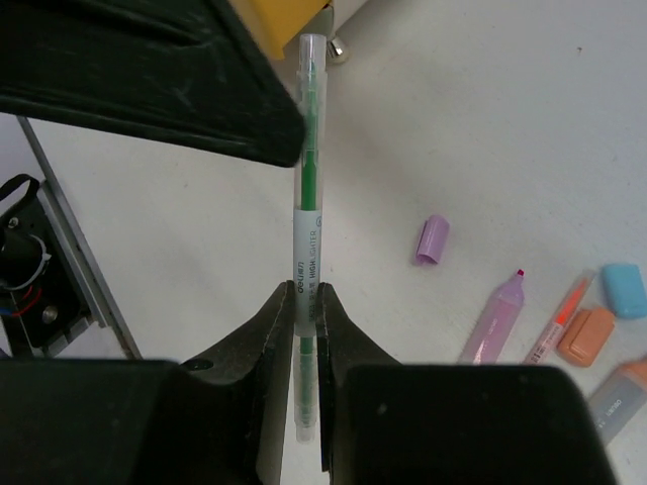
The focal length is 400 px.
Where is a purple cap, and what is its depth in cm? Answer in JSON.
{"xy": [437, 226], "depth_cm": 34.3}
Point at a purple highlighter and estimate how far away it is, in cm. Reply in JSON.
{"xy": [486, 343], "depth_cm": 30.8}
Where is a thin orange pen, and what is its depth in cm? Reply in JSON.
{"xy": [553, 330], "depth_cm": 30.6}
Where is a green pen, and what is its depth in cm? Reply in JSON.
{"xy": [310, 76], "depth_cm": 13.9}
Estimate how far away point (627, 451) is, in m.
0.27
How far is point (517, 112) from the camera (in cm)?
38.2
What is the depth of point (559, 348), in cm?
29.9
